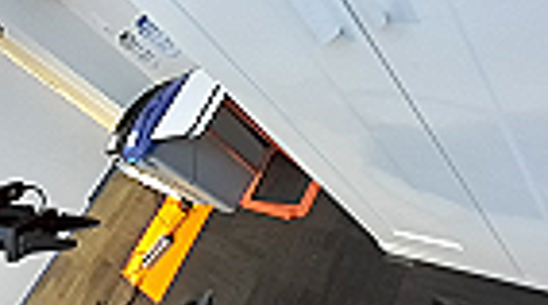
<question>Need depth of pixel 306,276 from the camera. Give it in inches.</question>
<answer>The range from the camera to pixel 306,276 is 52.3 inches.</answer>
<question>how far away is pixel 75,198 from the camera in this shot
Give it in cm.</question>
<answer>In this image, the depth of pixel 75,198 is roughly 207.8 centimetres.</answer>
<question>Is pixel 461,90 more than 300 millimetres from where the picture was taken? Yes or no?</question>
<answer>yes</answer>
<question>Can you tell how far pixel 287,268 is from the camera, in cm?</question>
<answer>The camera is separated from pixel 287,268 by 140.2 centimetres.</answer>
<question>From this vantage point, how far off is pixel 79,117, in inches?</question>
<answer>Pixel 79,117 is at a depth of 81.3 inches.</answer>
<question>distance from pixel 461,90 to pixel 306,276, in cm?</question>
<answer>The 3D distance between pixel 461,90 and pixel 306,276 comes to 104.4 centimetres.</answer>
